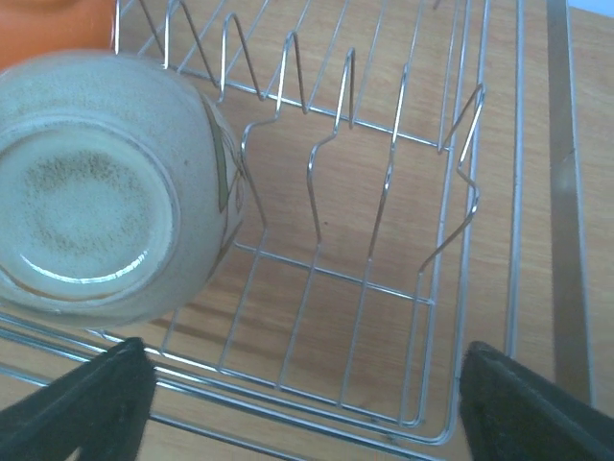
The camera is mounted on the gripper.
**Question:** If an object sitting exactly at the photo's centre swapped places with the off-white bowl at (96,192), which way would that object move, left or right?
**Answer:** left

**Question:** If the robot turns its camera a little to the right, does the rack at (519,192) move toward the middle of the view?
**Answer:** yes

**Question:** Suppose a camera move to centre the off-white bowl at (96,192) is too small. Which side of centre will the off-white bowl at (96,192) still be on, right or left?
**Answer:** left

